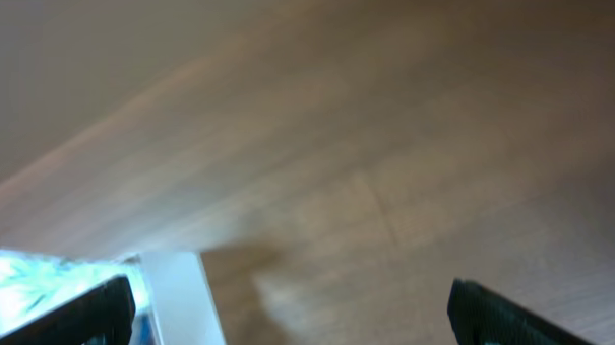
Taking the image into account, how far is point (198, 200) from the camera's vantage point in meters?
0.440

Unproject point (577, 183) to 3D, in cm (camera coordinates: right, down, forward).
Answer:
(26.4, 1.0, 32.5)

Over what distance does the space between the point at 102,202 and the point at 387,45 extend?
0.466 m

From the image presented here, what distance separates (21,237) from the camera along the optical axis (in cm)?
51.5

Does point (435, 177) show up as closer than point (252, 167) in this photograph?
Yes

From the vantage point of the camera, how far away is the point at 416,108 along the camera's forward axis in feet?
1.279

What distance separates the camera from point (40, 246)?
19.67 inches

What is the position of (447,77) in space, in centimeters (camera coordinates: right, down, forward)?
(16.4, -11.1, 38.9)

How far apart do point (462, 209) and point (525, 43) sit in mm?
204

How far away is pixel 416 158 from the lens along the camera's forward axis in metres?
0.375

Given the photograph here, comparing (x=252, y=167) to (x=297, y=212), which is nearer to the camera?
(x=297, y=212)

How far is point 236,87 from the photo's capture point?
47.0 centimetres

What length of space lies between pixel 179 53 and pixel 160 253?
30.3cm

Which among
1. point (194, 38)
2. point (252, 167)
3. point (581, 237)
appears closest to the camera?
point (581, 237)

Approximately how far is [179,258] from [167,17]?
1.028 ft

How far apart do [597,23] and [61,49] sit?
2.055 feet

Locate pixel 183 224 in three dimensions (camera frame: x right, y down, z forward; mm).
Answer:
(-166, 70, 437)

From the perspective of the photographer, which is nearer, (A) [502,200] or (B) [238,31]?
(A) [502,200]

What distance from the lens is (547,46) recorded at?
36.7cm

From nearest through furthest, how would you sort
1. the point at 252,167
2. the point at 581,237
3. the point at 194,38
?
the point at 581,237, the point at 252,167, the point at 194,38

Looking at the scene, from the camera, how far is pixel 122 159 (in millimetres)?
497

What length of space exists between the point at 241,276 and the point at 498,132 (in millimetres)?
334

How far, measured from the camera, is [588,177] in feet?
1.064
